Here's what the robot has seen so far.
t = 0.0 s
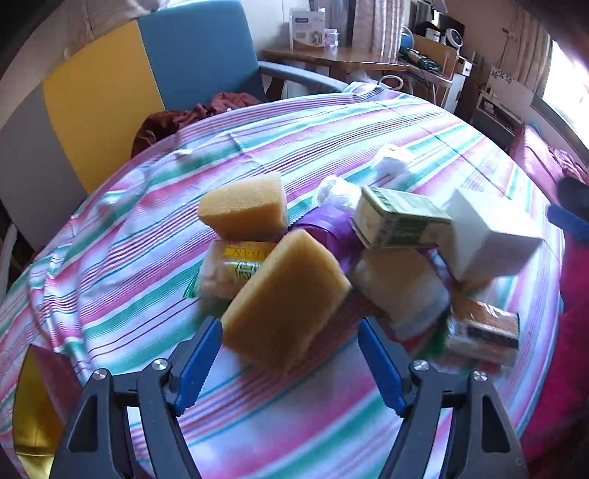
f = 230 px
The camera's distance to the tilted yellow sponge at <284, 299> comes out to 118 mm.
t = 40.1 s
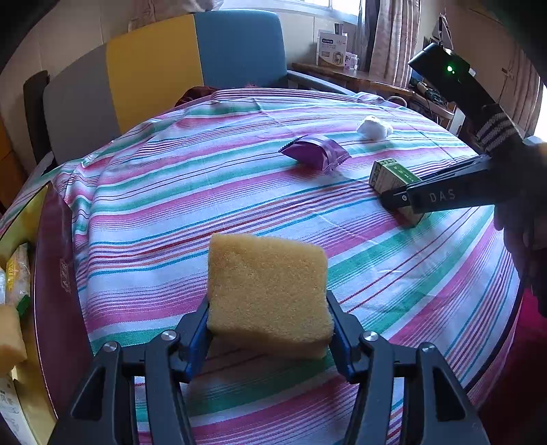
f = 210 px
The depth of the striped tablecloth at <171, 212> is 170 mm.
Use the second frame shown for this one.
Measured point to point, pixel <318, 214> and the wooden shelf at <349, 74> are 965 mm apart.
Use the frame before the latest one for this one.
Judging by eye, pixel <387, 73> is 691 mm from the camera.
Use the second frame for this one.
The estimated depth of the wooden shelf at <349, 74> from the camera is 695 mm.
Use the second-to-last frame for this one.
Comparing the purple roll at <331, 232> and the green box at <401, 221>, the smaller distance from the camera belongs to the green box.
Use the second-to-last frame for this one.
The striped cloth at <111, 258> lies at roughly 189 mm from the camera.
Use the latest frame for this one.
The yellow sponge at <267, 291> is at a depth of 94 mm.
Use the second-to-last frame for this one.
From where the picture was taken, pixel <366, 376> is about 143 mm away.
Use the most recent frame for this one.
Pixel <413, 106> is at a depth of 1128 mm.
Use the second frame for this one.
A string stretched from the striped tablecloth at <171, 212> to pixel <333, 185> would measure 155 mm.
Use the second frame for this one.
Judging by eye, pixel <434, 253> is 144 mm from the camera.
